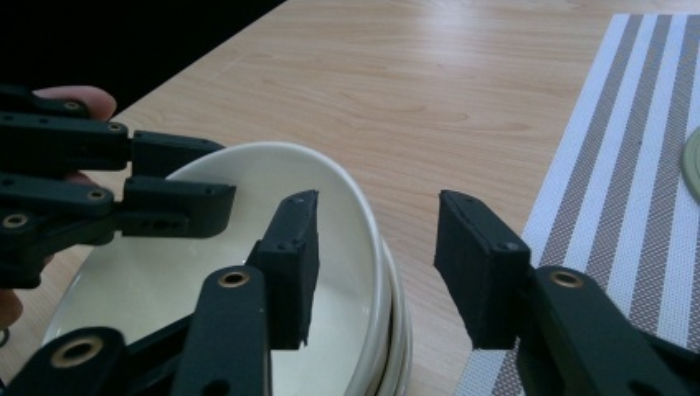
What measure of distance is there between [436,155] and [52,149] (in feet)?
0.785

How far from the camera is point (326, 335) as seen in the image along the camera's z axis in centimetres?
14.2

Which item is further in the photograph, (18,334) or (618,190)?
(18,334)

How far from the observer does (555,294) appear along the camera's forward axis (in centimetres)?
5.9

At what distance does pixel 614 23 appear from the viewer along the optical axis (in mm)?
363

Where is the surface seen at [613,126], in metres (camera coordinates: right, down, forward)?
(0.200, -0.054, 0.269)

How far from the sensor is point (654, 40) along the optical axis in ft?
1.085

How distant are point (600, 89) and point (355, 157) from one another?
21.3 centimetres

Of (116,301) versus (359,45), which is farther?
(359,45)

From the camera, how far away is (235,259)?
0.545 feet

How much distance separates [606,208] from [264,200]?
21.0cm

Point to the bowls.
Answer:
(362, 207)

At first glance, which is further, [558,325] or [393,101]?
[393,101]

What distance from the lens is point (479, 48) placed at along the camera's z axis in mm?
386

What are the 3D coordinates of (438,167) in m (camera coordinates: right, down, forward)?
(0.069, -0.024, 0.280)

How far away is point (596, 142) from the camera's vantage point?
0.859ft

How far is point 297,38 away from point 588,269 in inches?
17.92

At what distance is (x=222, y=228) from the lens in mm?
143
